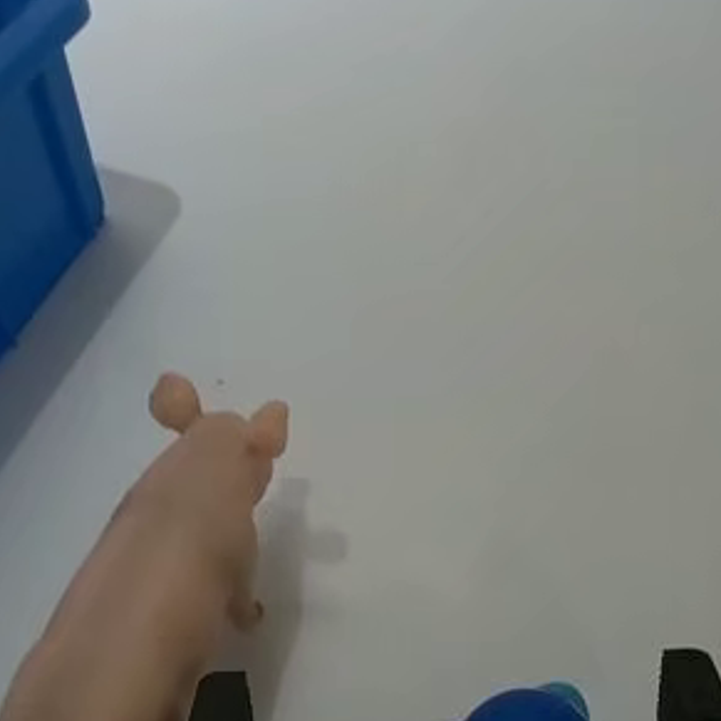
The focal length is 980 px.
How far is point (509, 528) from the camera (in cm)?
23.4
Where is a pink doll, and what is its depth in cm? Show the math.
Location: (149, 605)
Endpoints: (80, 567), (227, 638)
Apparent size = sqrt((227 - 80)^2 + (638 - 567)^2) = 163 px
Actual size: about 2.9 cm
Distance = focal length * actual size / apparent size = 980 * 2.9 / 163 = 17.4 cm
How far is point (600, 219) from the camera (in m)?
0.31
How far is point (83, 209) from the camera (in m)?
0.28
